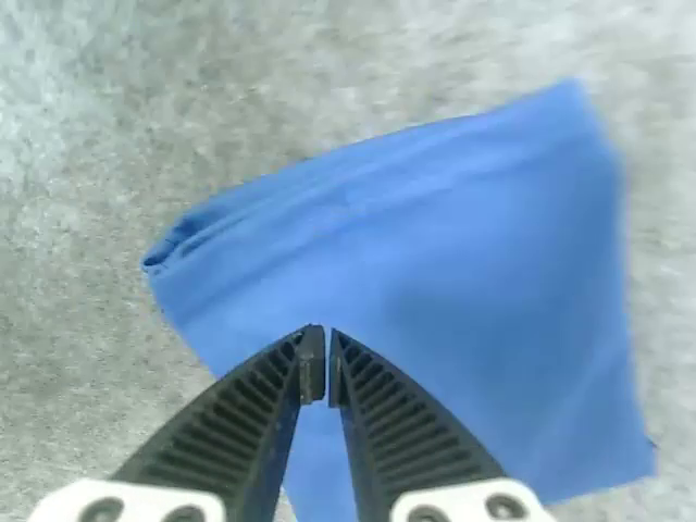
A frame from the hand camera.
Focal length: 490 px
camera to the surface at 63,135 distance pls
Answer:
approx. 6.5 inches
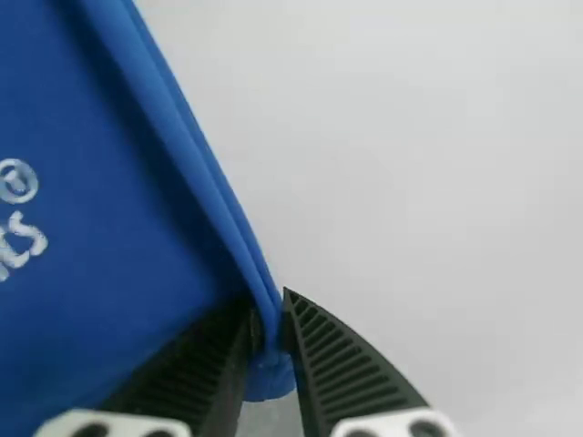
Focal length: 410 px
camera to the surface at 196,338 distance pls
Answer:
approx. 4.0 inches
